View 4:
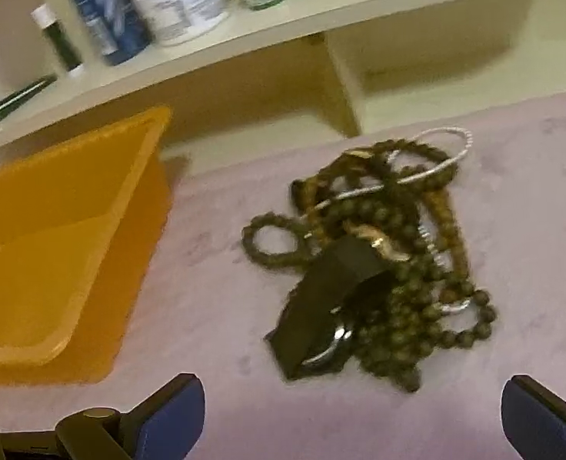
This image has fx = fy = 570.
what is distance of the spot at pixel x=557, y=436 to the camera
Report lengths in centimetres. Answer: approx. 9.0 cm
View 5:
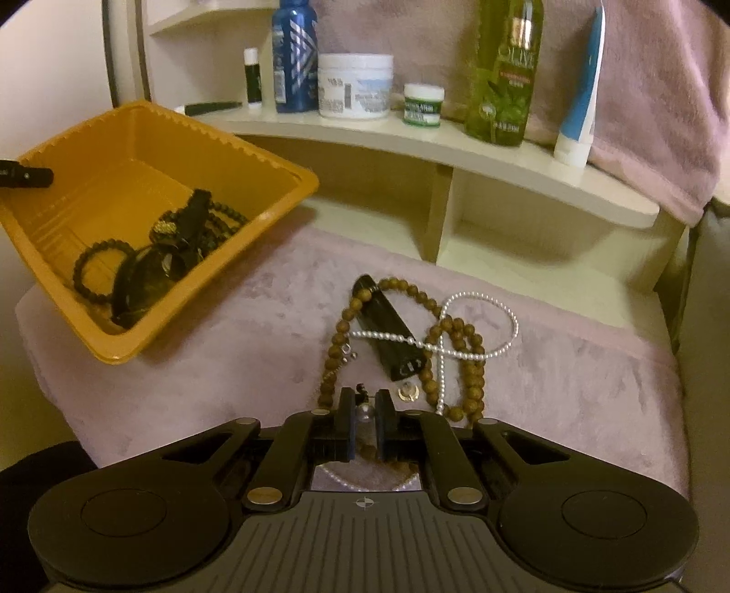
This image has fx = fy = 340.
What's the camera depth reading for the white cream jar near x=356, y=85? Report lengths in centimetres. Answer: approx. 22.4 cm
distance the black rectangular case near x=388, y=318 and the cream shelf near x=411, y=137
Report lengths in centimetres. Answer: approx. 12.8 cm
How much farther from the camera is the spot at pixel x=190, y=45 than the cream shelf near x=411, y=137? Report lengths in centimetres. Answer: approx. 6.2 cm
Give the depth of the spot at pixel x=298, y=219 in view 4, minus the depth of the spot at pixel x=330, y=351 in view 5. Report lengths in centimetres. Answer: 15.5 cm
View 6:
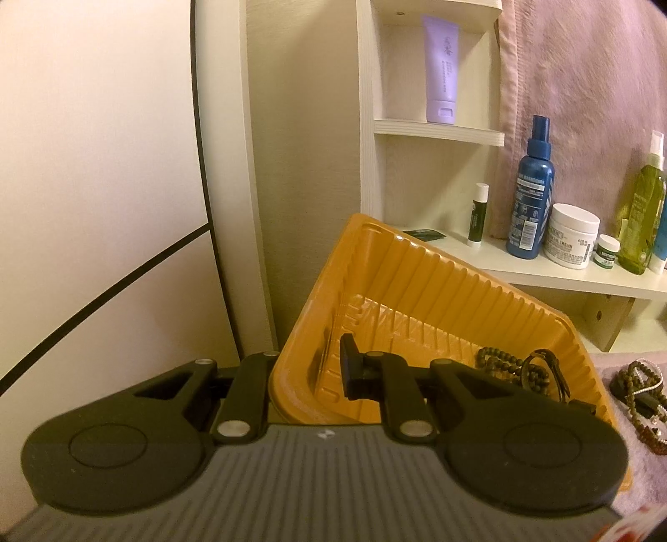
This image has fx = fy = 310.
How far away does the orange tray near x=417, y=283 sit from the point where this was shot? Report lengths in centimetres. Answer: approx. 27.6 cm
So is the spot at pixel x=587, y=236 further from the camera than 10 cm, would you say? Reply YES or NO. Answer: YES
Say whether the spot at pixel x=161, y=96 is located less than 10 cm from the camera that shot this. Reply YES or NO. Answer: NO
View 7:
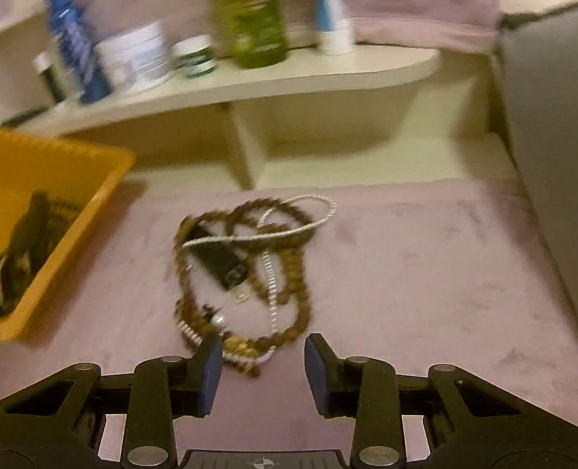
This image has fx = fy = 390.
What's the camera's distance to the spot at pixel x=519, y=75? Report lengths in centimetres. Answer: approx. 24.6 cm
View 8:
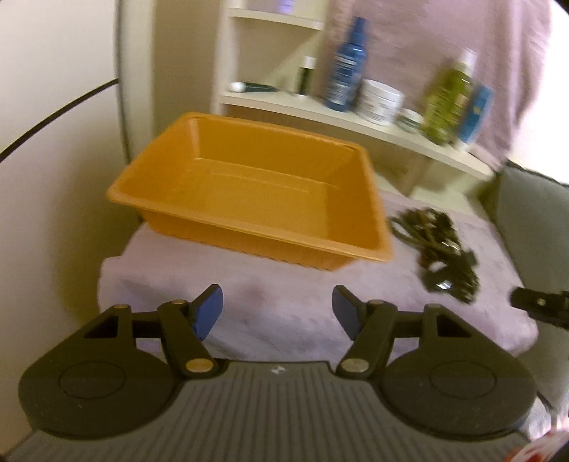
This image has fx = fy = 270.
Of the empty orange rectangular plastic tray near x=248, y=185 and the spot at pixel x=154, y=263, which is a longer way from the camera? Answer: the empty orange rectangular plastic tray near x=248, y=185
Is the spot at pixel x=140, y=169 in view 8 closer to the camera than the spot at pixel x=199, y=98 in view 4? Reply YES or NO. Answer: YES
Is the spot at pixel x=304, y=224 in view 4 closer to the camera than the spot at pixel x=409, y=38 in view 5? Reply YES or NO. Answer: NO
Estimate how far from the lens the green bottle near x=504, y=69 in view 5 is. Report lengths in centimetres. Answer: approx. 17.4 cm
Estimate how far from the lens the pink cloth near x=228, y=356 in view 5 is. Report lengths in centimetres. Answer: approx. 20.1 cm
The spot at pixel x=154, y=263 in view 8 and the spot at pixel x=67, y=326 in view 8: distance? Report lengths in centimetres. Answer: approx. 33.9 cm
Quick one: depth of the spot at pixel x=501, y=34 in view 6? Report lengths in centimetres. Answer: approx. 22.9 cm
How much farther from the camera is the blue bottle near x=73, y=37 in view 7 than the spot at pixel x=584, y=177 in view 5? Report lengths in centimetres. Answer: 11.0 cm
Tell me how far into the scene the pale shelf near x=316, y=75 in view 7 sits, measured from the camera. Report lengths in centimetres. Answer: approx. 26.6 cm
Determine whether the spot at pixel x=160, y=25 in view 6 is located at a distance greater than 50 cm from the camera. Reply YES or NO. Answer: NO
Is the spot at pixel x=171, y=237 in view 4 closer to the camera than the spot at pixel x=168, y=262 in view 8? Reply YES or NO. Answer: NO
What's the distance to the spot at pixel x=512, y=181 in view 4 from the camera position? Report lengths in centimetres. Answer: approx. 30.5 cm
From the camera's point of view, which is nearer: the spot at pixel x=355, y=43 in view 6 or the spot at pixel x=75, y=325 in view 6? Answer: the spot at pixel x=75, y=325 in view 6
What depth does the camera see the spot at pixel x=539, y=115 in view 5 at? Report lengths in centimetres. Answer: approx. 21.7 cm
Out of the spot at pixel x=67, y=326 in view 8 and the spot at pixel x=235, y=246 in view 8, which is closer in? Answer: the spot at pixel x=235, y=246 in view 8
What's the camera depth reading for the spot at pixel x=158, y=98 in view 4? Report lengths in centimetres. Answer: approx. 50.8 cm
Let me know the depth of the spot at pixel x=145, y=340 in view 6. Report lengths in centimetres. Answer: approx. 28.3 cm
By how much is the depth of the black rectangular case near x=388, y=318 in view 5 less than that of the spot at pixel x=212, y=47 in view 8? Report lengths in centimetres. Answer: 15.4 cm
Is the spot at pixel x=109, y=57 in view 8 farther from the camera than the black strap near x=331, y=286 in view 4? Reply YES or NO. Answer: YES
